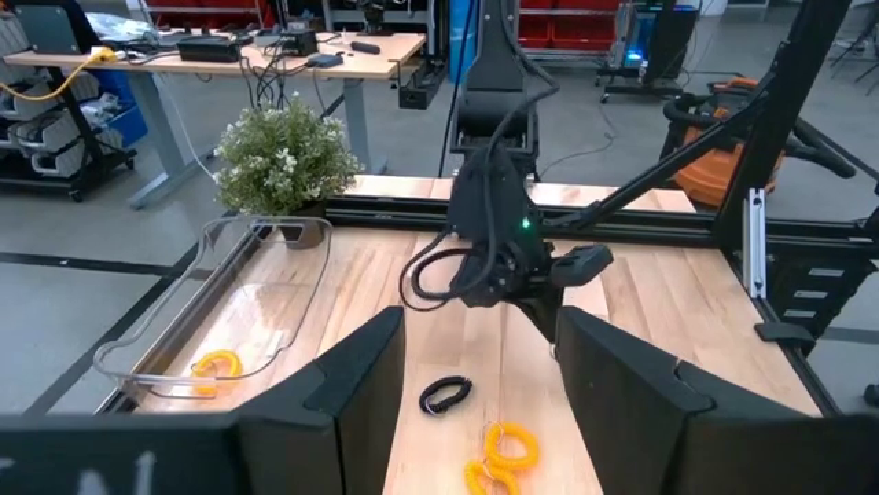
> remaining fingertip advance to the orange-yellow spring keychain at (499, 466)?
About 22.4 cm.
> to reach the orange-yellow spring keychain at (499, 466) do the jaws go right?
Yes.
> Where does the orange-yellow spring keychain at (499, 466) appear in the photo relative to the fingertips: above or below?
Below.
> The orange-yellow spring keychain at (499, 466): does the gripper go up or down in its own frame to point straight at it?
Down.
